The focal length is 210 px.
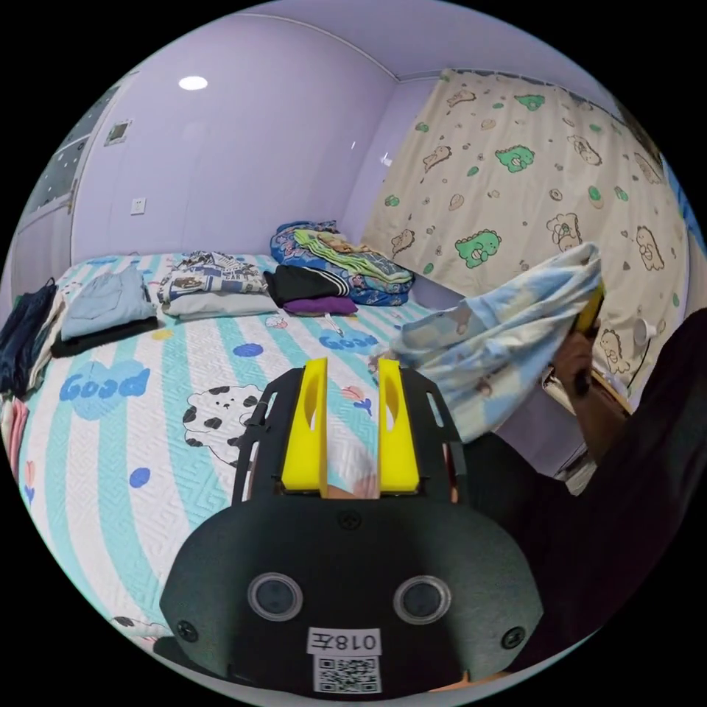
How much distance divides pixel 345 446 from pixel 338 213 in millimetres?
2317

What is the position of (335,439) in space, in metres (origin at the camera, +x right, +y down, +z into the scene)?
(-0.042, 0.165, 0.412)

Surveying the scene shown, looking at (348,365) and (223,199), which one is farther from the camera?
(223,199)

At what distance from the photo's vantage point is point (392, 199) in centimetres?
141.7

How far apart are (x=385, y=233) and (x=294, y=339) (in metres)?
1.42

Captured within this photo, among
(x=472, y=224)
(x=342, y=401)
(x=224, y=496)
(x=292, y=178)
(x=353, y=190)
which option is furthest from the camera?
(x=353, y=190)

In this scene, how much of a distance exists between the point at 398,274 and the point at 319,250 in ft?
1.99

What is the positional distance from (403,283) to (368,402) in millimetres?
1231

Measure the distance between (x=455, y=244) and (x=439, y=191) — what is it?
464 mm

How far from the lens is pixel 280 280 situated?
89.2 cm

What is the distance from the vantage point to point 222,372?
0.46 metres

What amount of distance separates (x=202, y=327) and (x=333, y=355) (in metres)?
0.46

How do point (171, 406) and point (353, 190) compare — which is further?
point (353, 190)

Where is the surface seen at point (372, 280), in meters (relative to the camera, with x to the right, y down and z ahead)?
(0.105, -0.492, 1.237)

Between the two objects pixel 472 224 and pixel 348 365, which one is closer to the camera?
pixel 348 365

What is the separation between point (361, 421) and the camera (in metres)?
0.48

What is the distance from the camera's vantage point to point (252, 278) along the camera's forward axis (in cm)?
72.6

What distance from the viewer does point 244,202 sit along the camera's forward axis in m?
1.27

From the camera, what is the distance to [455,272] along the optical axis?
121.4 centimetres

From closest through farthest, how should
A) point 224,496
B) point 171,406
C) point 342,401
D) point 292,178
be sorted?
point 224,496 → point 171,406 → point 342,401 → point 292,178

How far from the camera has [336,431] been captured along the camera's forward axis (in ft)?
1.42

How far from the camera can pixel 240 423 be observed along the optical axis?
1.215 feet

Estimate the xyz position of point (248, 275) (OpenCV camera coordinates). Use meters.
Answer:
(-0.429, -0.337, 0.727)
